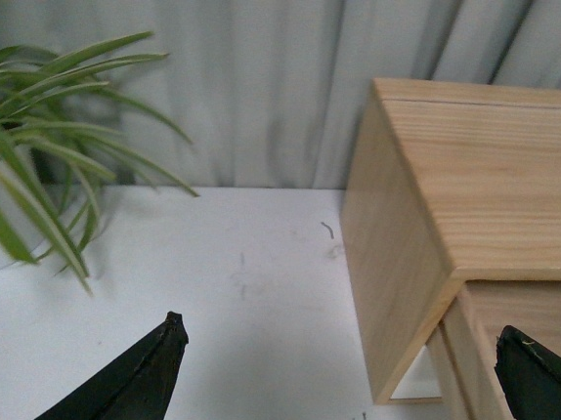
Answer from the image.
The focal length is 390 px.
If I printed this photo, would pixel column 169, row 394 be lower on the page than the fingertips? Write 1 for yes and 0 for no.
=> 1
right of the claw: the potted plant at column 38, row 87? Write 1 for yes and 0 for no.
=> 0
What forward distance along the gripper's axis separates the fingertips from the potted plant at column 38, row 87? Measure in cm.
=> about 34.8 centimetres
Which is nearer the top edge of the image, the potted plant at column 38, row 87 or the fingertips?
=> the potted plant at column 38, row 87
